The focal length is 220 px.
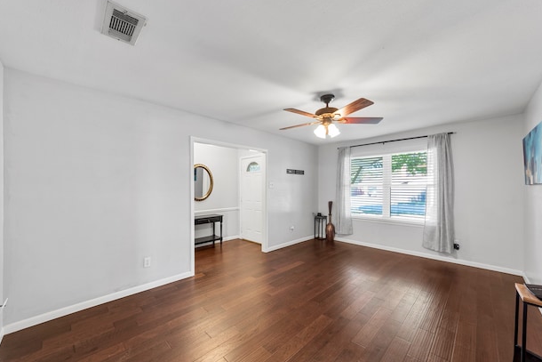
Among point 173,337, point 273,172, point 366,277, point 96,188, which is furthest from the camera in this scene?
point 273,172

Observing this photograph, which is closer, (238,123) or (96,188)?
(96,188)

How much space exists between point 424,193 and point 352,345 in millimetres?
3568

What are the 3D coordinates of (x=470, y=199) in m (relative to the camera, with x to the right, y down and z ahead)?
(3.56, 0.33, 3.84)

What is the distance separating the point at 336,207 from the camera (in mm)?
5602

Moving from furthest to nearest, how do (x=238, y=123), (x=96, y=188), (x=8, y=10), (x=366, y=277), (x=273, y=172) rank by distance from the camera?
(x=273, y=172)
(x=238, y=123)
(x=366, y=277)
(x=96, y=188)
(x=8, y=10)

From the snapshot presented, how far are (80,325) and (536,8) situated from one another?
4.50m

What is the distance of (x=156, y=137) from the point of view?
3062mm

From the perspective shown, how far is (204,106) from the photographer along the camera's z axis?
313 cm

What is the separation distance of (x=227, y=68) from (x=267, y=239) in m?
3.45

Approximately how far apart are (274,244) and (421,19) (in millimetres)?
4275

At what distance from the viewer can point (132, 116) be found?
9.36ft

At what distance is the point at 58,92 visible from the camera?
2.36m

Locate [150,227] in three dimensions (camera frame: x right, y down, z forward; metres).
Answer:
(-1.67, 0.64, 2.99)

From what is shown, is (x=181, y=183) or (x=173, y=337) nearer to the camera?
(x=173, y=337)

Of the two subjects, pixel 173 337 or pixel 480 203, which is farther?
pixel 480 203

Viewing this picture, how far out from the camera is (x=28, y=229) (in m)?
2.18

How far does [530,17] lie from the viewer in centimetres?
145

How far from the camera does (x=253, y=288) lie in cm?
296

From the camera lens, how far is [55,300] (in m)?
2.30

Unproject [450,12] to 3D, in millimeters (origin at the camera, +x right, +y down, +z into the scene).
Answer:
(1164, -1097, 1404)

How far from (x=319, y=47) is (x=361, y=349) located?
8.50 feet

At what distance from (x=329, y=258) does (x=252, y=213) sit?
7.30 ft
